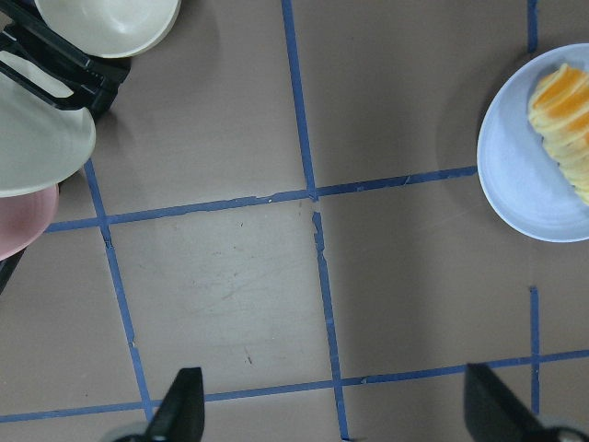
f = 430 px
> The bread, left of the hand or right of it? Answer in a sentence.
For the bread, it's right.
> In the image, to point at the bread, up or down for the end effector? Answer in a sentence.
Go up.
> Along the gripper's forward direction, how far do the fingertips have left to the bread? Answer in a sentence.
That'd be 10.2 in.
